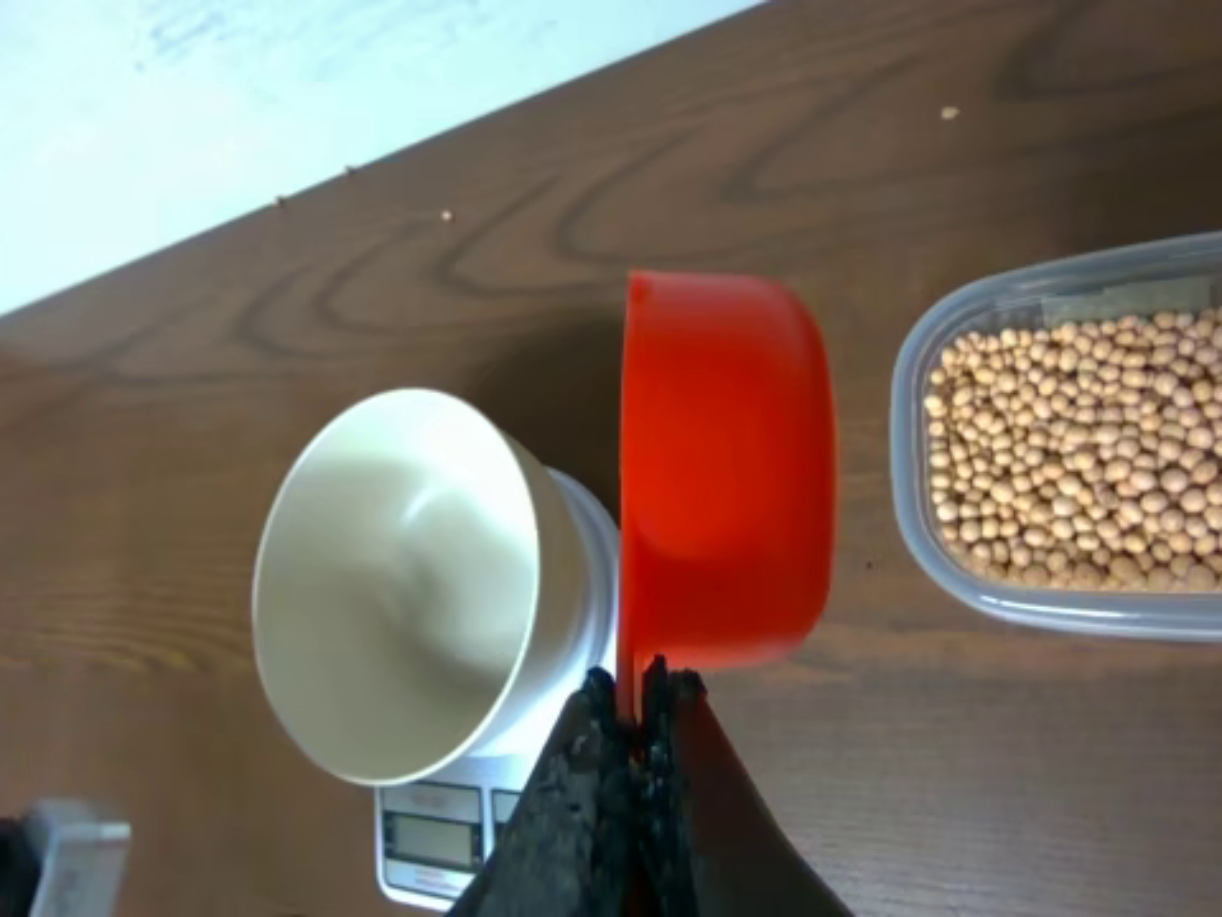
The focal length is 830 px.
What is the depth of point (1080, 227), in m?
0.336
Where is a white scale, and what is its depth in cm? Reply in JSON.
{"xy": [441, 813], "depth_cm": 41.2}
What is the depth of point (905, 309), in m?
0.366
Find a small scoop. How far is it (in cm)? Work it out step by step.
Location: (729, 469)
Endpoints: (623, 493), (834, 497)
Apparent span = sqrt((834 - 623)**2 + (497 - 493)**2) = 211 px
Physical span ~ 2.6 cm
Distance = focal length * physical span / apparent span = 830 * 2.6 / 211 = 10.2 cm
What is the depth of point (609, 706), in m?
0.090
